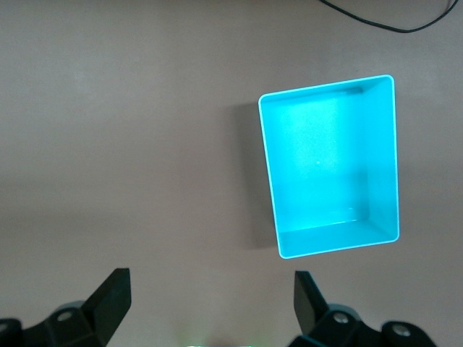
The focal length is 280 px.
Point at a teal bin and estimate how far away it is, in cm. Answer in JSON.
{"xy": [329, 166], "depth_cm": 61.8}
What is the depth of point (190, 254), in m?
0.662
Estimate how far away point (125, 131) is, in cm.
60.4
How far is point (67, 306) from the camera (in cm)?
68.5
